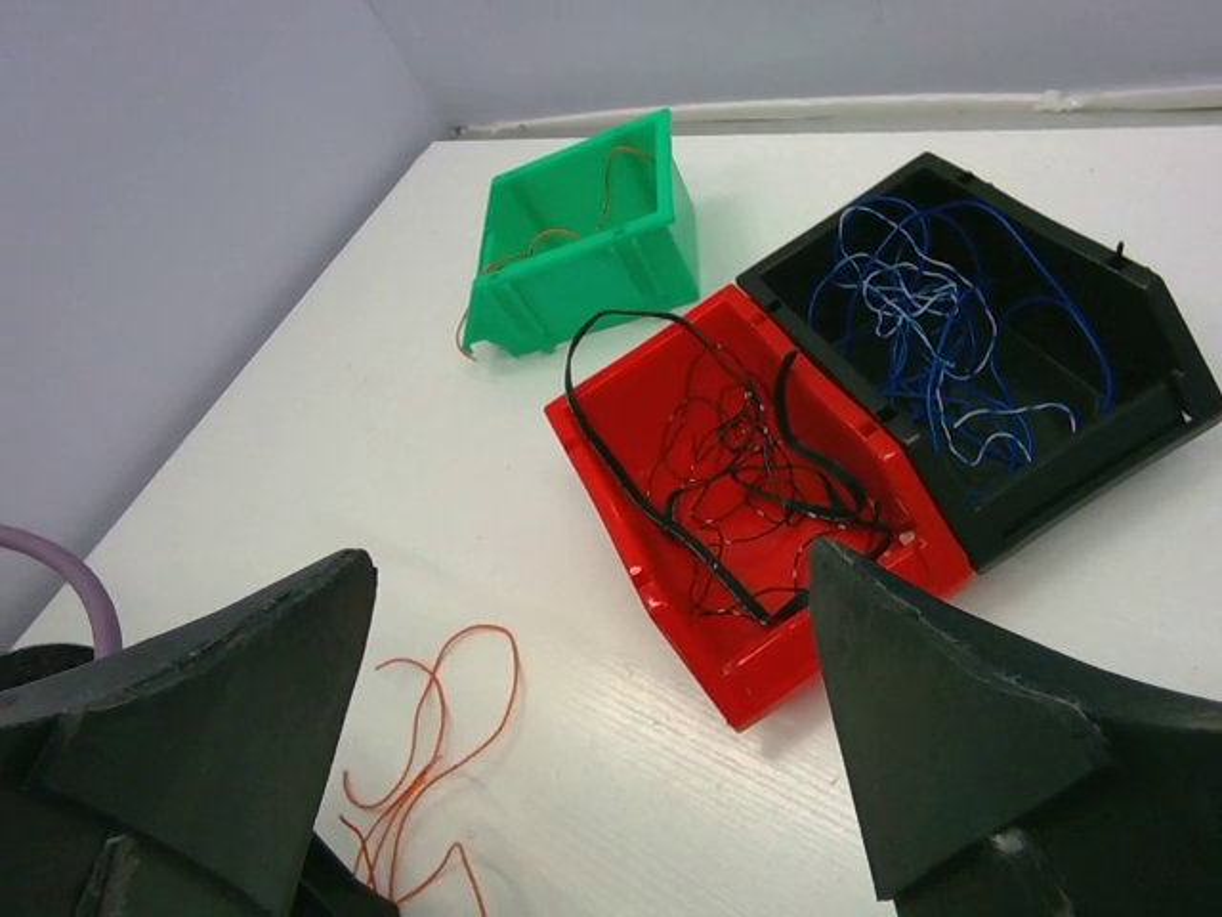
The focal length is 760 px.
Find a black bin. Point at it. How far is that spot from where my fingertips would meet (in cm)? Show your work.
Where the fingertips would meet: pixel (588, 561), depth ≈ 14.9 cm
Black bin: pixel (999, 505), depth ≈ 30.4 cm
Ahead = object depth − fingertip depth = 30.4 − 14.9 = 15.5 cm
Right of the fingertips ≈ 16.1 cm
Down from the fingertips ≈ -0.2 cm
Total distance = √(ahead² + right² + down²) = √(15.5² + 16.1² + (-0.2)²) = 22.3 cm
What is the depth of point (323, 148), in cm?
76.0
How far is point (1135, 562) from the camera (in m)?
0.312
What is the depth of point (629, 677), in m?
0.381
